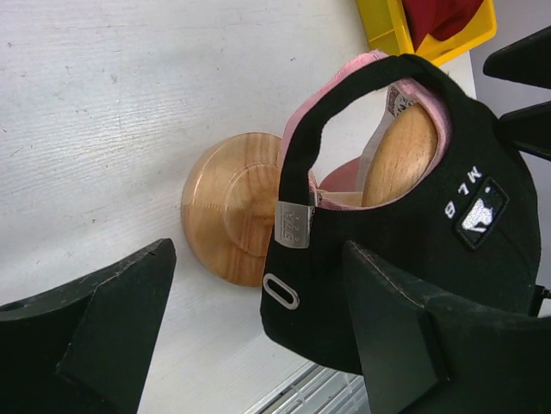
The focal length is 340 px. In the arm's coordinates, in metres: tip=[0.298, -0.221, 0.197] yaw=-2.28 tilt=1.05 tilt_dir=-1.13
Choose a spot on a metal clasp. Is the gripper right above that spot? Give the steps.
Metal clasp: pixel (293, 226)
Spot straight below the gripper: (146, 234)
Gap right in the image ≈ 0.017 m
Gap up in the image ≈ 0.009 m
Image right, in the arm's axes = (cos(yaw), sin(yaw)) = (cos(-2.28), sin(-2.28)) = (-0.651, -0.759)
Image up, in the arm's axes = (-sin(yaw), cos(yaw)) = (0.759, -0.651)
Move = gap right × image right + gap up × image up = 0.017 × (-0.651, -0.759) + 0.009 × (0.759, -0.651) = (-0.004, -0.019) m
New position = tip + move = (0.298, -0.221) + (-0.004, -0.019) = (0.294, -0.240) m
Distance to move = √((-0.004)² + (-0.019)²) = 0.019 m
Lined up (within 0.02 m)? 0.019 < 0.02, so yes
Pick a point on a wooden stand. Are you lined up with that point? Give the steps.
Wooden stand: pixel (229, 216)
Spot straight below the gripper: (146, 234)
Gap right in the image ≈ 0.067 m
Gap up in the image ≈ 0.015 m
Image right, in the arm's axes = (cos(yaw), sin(yaw)) = (cos(-2.28), sin(-2.28)) = (-0.651, -0.759)
Image up, in the arm's axes = (-sin(yaw), cos(yaw)) = (0.759, -0.651)
Move = gap right × image right + gap up × image up = 0.067 × (-0.651, -0.759) + 0.015 × (0.759, -0.651) = (-0.032, -0.061) m
New position = tip + move = (0.298, -0.221) + (-0.032, -0.061) = (0.266, -0.282) m
Distance to move = √((-0.032)² + (-0.061)²) = 0.069 m
Lined up (within 0.02 m)? 0.069 ≥ 0.02, so no
